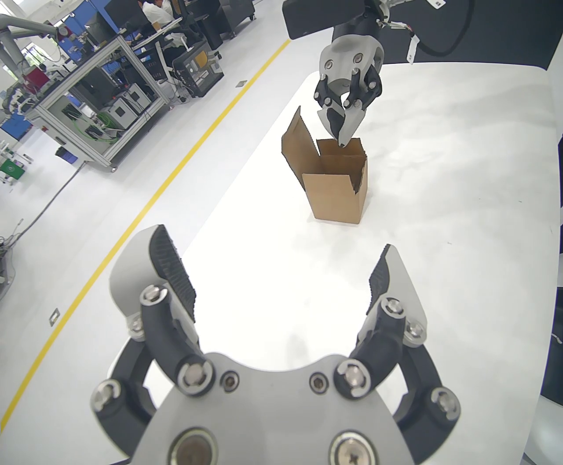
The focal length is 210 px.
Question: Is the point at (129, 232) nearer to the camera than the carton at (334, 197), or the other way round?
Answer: Should be the carton at (334, 197).

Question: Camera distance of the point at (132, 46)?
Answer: 224.0 cm or so.

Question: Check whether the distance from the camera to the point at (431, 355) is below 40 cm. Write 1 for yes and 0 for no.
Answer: 1

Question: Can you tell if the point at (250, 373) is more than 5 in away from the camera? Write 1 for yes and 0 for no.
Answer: 0

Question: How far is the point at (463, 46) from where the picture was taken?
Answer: Looks like 44.8 cm.

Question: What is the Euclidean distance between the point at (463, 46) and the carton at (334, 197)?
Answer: About 55.3 cm, straight-line.

